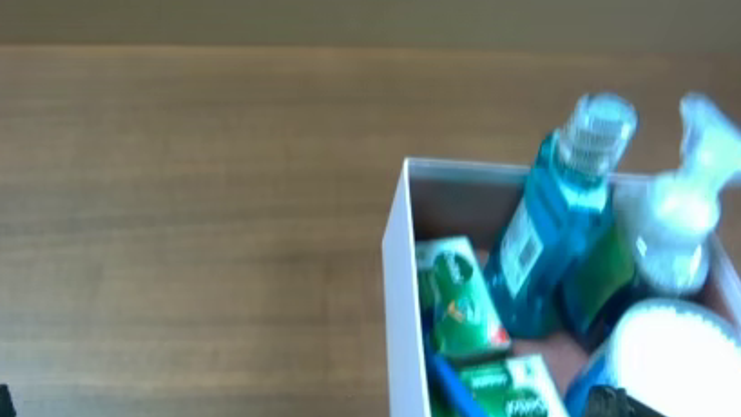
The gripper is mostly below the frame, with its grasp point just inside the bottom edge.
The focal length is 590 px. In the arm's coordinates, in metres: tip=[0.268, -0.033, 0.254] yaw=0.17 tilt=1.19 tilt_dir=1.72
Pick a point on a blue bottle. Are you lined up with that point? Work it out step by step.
Blue bottle: at (558, 223)
Spot straight below the gripper: below the picture
Offset right in the picture ≈ 0.154 m
Offset up in the picture ≈ 0.177 m
Picture right, in the arm's axes = (cos(yaw), sin(yaw)) = (cos(0.17), sin(0.17)) = (0.986, 0.169)
Picture up, in the arm's axes = (-sin(yaw), cos(yaw)) = (-0.169, 0.986)
Move = offset right · picture right + offset up · picture up = 0.154 · (0.986, 0.169) + 0.177 · (-0.169, 0.986) = (0.122, 0.201) m
Target = tip + move = (0.268, -0.033) + (0.122, 0.201) = (0.390, 0.168) m
Distance to move = √(0.122² + 0.201²) = 0.235 m
Lined up (within 0.02 m)? 0.235 ≥ 0.02, so no
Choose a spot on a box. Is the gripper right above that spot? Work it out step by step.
Box: at (457, 196)
Spot straight below the gripper: below the picture
Offset right in the picture ≈ 0.118 m
Offset up in the picture ≈ 0.237 m
Picture right, in the arm's axes = (cos(yaw), sin(yaw)) = (cos(0.17), sin(0.17)) = (0.986, 0.169)
Picture up, in the arm's axes = (-sin(yaw), cos(yaw)) = (-0.169, 0.986)
Move = offset right · picture right + offset up · picture up = 0.118 · (0.986, 0.169) + 0.237 · (-0.169, 0.986) = (0.076, 0.254) m
Target = tip + move = (0.268, -0.033) + (0.076, 0.254) = (0.344, 0.221) m
Distance to move = √(0.076² + 0.254²) = 0.265 m
Lined up (within 0.02 m)? 0.265 ≥ 0.02, so no
